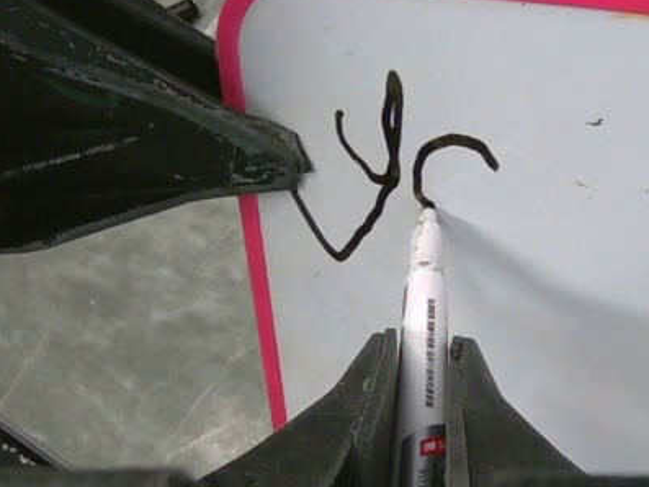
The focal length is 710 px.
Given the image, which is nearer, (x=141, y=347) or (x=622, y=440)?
(x=622, y=440)

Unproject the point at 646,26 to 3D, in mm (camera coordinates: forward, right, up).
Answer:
(144, 69, 47)

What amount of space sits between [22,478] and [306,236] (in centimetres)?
17.7

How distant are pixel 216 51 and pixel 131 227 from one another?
0.247 metres

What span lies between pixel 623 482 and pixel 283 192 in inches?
7.13

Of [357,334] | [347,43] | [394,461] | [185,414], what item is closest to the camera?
[394,461]

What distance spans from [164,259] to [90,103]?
0.242 m

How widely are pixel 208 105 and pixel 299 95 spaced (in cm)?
2.3

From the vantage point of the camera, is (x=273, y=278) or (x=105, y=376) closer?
(x=273, y=278)

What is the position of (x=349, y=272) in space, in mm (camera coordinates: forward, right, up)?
(214, 8, -9)

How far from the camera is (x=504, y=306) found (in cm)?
18.8

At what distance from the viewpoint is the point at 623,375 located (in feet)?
0.602

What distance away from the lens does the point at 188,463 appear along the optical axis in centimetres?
38.4

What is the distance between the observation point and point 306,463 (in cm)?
8.1

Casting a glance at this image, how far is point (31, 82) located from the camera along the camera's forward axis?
169 mm

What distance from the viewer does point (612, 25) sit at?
146 mm

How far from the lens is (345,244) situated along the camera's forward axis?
8.22 inches

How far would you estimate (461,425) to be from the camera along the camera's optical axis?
0.299ft

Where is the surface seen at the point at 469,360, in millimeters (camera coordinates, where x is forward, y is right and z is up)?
(120, 25, -20)

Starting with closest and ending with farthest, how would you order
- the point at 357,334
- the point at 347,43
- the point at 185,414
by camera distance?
1. the point at 347,43
2. the point at 357,334
3. the point at 185,414

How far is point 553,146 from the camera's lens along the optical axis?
163 mm

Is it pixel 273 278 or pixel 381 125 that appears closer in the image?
pixel 381 125
